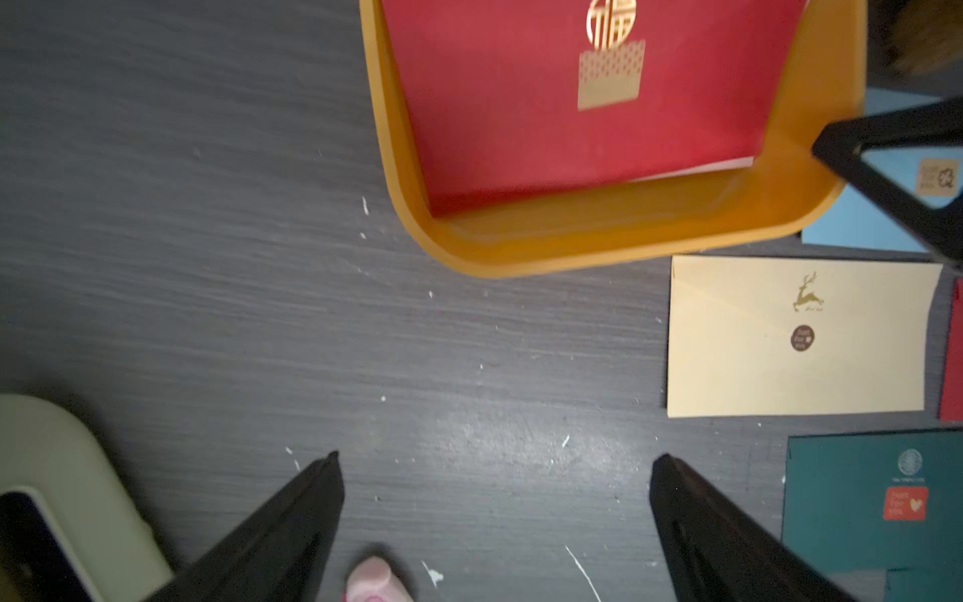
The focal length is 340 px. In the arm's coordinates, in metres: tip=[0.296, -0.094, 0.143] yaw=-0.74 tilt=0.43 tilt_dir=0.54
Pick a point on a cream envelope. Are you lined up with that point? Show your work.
Cream envelope: at (794, 335)
Going straight down, the gripper lands at: (462, 360)
Offset right in the image ≈ 0.247 m
Offset up in the image ≈ 0.010 m
Image right, in the arm's axes = (cos(yaw), sin(yaw)) = (cos(-0.74), sin(-0.74)) = (0.738, -0.674)
Image up, in the arm's axes = (-sin(yaw), cos(yaw)) = (0.674, 0.738)
Move = offset right × image right + offset up × image up = 0.247 × (0.738, -0.674) + 0.010 × (0.674, 0.738) = (0.189, -0.159) m
Goal = tip + move = (0.296, -0.094) + (0.189, -0.159) = (0.485, -0.253) m
Length of the move = √(0.189² + (-0.159)²) = 0.247 m
Lined up (within 0.02 m)? 0.247 ≥ 0.02, so no
